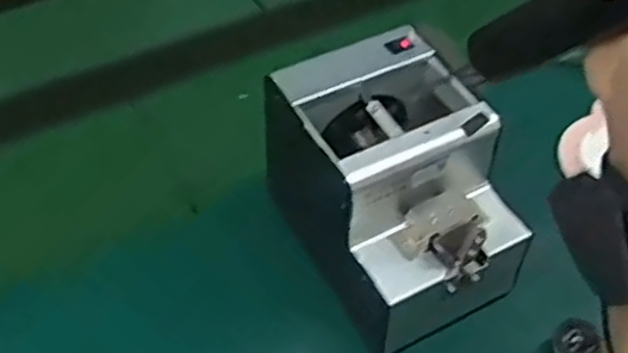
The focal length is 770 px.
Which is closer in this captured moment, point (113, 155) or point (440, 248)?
point (440, 248)

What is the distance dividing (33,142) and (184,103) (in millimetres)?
140

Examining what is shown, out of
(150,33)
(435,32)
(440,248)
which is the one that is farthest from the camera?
(150,33)

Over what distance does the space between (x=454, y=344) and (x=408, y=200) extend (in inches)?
10.09

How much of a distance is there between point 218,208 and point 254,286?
87 millimetres

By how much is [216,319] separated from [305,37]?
299 mm

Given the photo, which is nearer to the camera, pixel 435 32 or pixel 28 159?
pixel 28 159

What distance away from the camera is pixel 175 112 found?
0.72 metres

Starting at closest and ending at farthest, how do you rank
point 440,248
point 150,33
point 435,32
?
1. point 440,248
2. point 435,32
3. point 150,33

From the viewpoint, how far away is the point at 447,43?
80.9 centimetres

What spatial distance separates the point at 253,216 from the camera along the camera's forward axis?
75.5 cm

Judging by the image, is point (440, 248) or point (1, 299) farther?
point (1, 299)

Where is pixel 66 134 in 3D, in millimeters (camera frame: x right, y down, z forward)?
(-228, -39, 713)

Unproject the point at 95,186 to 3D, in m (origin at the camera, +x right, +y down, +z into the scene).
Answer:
(-0.206, 0.010, 0.728)

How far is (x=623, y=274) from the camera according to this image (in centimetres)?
41.0

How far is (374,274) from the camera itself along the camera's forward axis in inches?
20.49

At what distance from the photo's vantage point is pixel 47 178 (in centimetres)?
71.7

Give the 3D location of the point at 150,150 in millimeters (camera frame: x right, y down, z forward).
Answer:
(-154, -24, 725)

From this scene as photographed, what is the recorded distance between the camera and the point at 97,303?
73.8 centimetres

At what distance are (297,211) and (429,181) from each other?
0.12 meters

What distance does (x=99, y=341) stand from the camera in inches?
29.03

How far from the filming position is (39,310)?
72.1 centimetres

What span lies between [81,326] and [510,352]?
0.41 meters
